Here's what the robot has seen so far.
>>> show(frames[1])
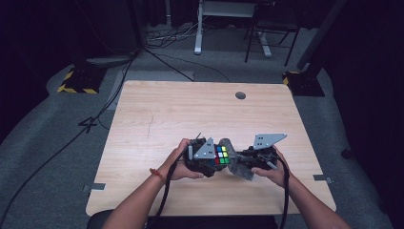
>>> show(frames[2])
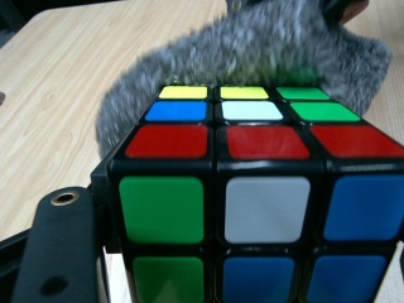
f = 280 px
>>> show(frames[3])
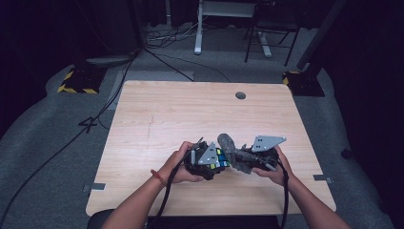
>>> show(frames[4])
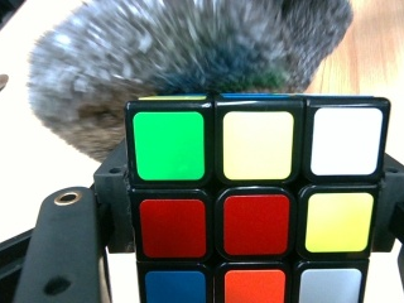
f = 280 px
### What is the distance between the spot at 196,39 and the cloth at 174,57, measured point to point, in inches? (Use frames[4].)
0.4 in

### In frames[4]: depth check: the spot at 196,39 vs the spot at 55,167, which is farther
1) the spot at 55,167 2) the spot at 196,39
1)

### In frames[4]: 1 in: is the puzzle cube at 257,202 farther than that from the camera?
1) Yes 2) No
1)

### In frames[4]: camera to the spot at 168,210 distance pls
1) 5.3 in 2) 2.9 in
2)

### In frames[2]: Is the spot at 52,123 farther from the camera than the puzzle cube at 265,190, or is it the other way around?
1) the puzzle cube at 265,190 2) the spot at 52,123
2)

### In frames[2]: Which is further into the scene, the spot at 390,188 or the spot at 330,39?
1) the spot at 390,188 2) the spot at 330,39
2)

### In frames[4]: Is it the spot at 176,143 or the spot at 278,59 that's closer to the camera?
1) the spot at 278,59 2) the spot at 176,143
2)

